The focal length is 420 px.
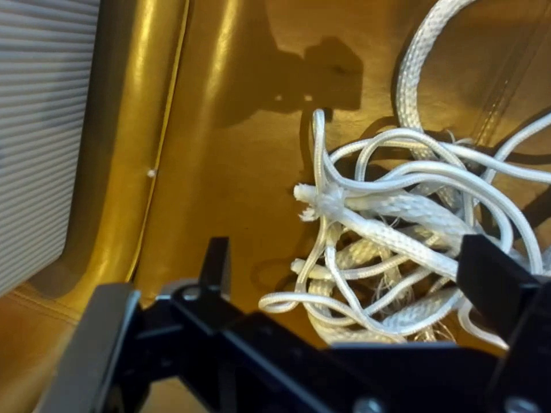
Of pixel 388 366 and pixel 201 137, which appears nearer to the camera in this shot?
pixel 388 366

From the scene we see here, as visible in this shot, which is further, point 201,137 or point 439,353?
point 201,137

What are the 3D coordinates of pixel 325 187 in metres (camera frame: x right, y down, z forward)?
(0.036, -0.014, 0.307)

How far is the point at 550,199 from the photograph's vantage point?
0.291 meters

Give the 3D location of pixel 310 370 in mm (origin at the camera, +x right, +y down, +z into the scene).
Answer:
(7, 32, 81)

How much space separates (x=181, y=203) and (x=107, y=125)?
0.082 metres

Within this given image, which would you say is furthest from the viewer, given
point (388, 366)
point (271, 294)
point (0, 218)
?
point (271, 294)

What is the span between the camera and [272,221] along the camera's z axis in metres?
0.330

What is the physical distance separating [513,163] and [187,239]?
0.815ft

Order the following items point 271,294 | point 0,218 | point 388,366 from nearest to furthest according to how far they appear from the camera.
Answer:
point 388,366 → point 0,218 → point 271,294

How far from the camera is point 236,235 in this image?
33.9cm

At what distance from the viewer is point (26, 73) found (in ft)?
0.824

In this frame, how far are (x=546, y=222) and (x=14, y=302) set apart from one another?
417 millimetres

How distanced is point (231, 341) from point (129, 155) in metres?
0.269

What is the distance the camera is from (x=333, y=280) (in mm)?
331

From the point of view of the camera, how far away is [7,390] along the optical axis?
11.56 inches

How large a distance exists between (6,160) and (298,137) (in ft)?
0.634

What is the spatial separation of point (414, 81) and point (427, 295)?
159 millimetres

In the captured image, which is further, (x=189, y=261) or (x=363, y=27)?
(x=189, y=261)

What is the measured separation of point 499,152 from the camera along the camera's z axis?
0.285 m

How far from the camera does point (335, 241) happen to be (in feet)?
1.055

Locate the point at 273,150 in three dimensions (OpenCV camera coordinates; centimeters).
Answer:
(-0.2, -4.2, 31.4)

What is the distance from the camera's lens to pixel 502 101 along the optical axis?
27.9 cm
